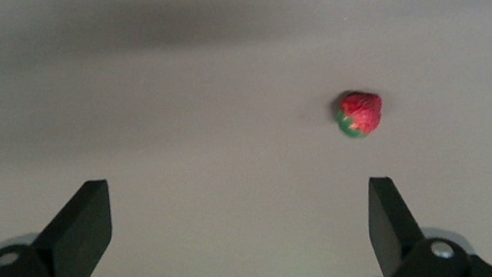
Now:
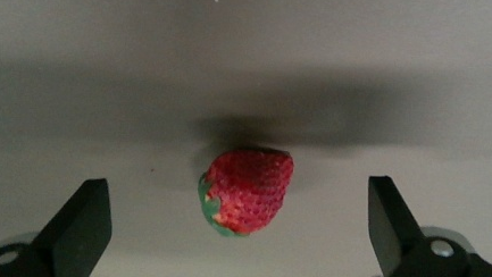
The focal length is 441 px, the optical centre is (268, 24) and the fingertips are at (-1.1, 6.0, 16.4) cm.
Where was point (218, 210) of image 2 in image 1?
[353, 122]
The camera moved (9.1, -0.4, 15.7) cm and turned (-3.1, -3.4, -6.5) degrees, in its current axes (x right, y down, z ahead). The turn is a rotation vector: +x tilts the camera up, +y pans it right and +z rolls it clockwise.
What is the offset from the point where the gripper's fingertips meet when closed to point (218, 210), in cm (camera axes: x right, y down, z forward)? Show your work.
In image 1: (353, 122)
Lens distortion: small
Without the rotation = (353, 122) rotated by (3.1, 3.4, 6.5) degrees = (369, 109)
Shift in x = 369 − 218 = 151 px
Pixels from centre = 369 − 268 = 101 px
Depth = (focal length × move right − pixels from centre × move ahead) / shift = (441 × 9.1 − 101 × 15.7) / 151 = (4013.1 − 1585.7) / 151 = 2427.4 / 151 = 16.1 cm
Right of the camera = (x − centre x) × depth / focal length = (218 − 268) × 16.1 / 441 = -1.8 cm
Down from the camera = (y − centre y) × depth / focal length = (210 − 24) × 16.1 / 441 = 6.8 cm
Offset = (right, down, depth) − fingertips = (-1.8, 6.8, 16.1) − (-1.1, 6.0, 16.4) = (-0.7, 0.8, -0.3) cm
Between the fingers? yes
